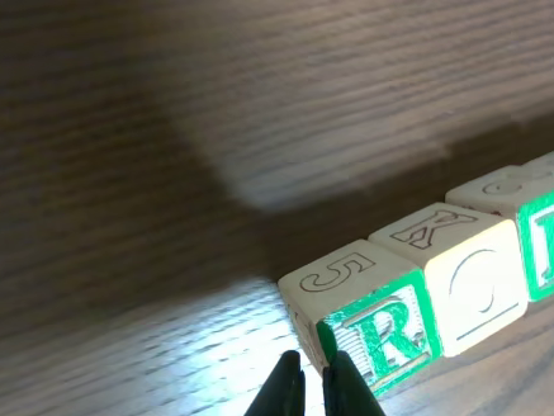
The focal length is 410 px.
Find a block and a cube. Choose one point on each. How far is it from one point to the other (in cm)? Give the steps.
Block: pixel (458, 241), depth ~ 10.4 cm
Cube: pixel (543, 195), depth ~ 11.1 cm
Difference in the image plane ~ 2.9 cm
Depth difference = 11.1 - 10.4 = 0.7 cm
Distance = sqrt(difference in the image plane**2 + depth difference**2) = sqrt(2.9**2 + 0.7**2) = 3.0 cm
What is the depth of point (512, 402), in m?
0.166
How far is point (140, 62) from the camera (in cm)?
9.4
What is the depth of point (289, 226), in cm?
11.6
